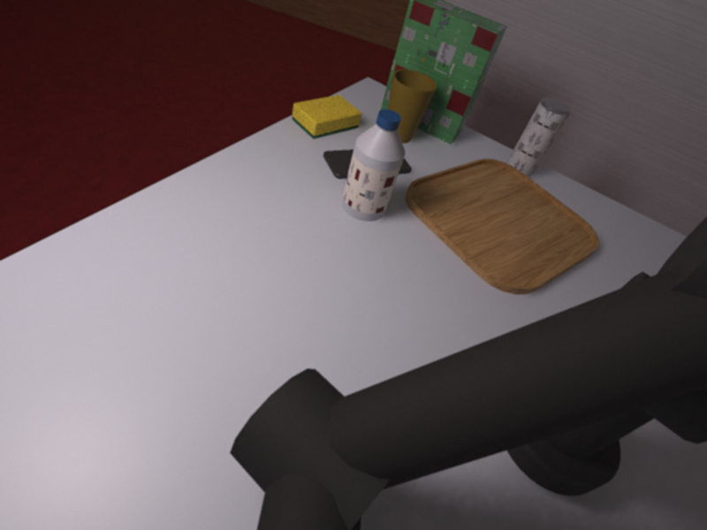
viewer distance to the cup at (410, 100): 74.1 cm
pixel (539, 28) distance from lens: 102.7 cm
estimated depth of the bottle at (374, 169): 57.7 cm
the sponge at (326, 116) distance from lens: 76.1 cm
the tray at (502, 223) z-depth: 70.4 cm
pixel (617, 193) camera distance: 113.0 cm
